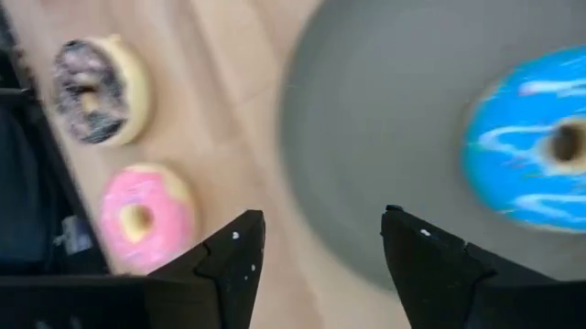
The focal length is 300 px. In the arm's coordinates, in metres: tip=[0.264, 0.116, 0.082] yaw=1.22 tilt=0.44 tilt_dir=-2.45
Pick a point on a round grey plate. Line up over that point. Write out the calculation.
Round grey plate: pixel (399, 58)
Spot straight below the gripper: (360, 179)
Offset right in the picture ~ 0.019 m
Offset up in the picture ~ 0.070 m
Picture right, in the arm's axes = (cos(yaw), sin(yaw)) = (cos(1.22), sin(1.22)) = (0.344, 0.939)
Picture up, in the arm's axes = (-sin(yaw), cos(yaw)) = (-0.939, 0.344)
Move = offset right * picture right + offset up * picture up = 0.019 * (0.344, 0.939) + 0.070 * (-0.939, 0.344) = (-0.059, 0.042) m
New position = tip + move = (0.264, 0.116) + (-0.059, 0.042) = (0.205, 0.158) m
Distance to move = sqrt((-0.059)**2 + 0.042**2) = 0.072 m
Lined up already (within 0.02 m)? 0.072 >= 0.02, so no
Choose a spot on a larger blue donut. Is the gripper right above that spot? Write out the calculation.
Larger blue donut: pixel (522, 184)
Spot straight below the gripper: (360, 179)
Offset right in the picture ~ 0.075 m
Offset up in the picture ~ 0.008 m
Picture right, in the arm's axes = (cos(yaw), sin(yaw)) = (cos(1.22), sin(1.22)) = (0.344, 0.939)
Picture up, in the arm's axes = (-sin(yaw), cos(yaw)) = (-0.939, 0.344)
Move = offset right * picture right + offset up * picture up = 0.075 * (0.344, 0.939) + 0.008 * (-0.939, 0.344) = (0.018, 0.073) m
New position = tip + move = (0.264, 0.116) + (0.018, 0.073) = (0.282, 0.189) m
Distance to move = sqrt(0.018**2 + 0.073**2) = 0.075 m
Lined up (within 0.02 m)? 0.075 >= 0.02, so no
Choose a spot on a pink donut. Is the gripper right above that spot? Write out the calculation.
Pink donut: pixel (147, 218)
Spot straight below the gripper: (360, 179)
Offset right in the picture ~ -0.165 m
Offset up in the picture ~ -0.043 m
Picture right, in the arm's axes = (cos(yaw), sin(yaw)) = (cos(1.22), sin(1.22)) = (0.344, 0.939)
Picture up, in the arm's axes = (-sin(yaw), cos(yaw)) = (-0.939, 0.344)
Move = offset right * picture right + offset up * picture up = -0.165 * (0.344, 0.939) + (-0.043) * (-0.939, 0.344) = (-0.016, -0.170) m
New position = tip + move = (0.264, 0.116) + (-0.016, -0.170) = (0.248, -0.054) m
Distance to move = sqrt((-0.016)**2 + (-0.170)**2) = 0.171 m
Lined up (within 0.02 m)? 0.171 >= 0.02, so no
